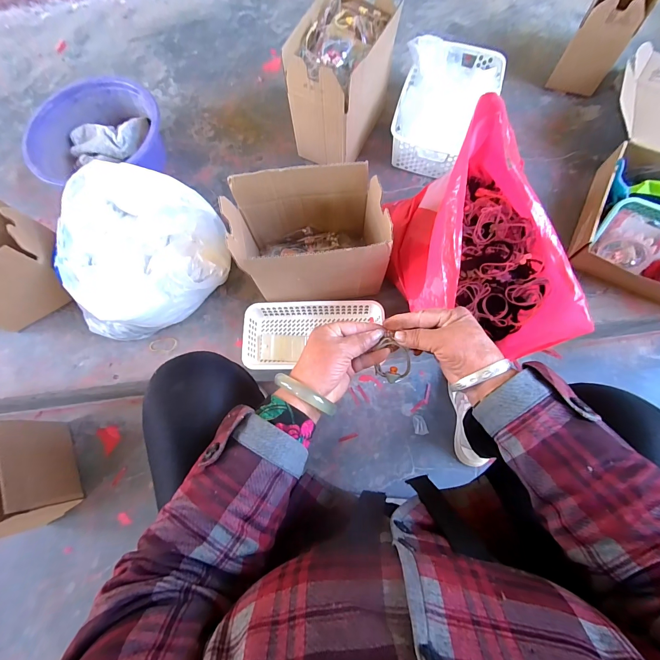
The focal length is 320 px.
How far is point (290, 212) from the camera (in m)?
0.493
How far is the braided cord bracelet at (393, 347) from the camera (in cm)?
37.7
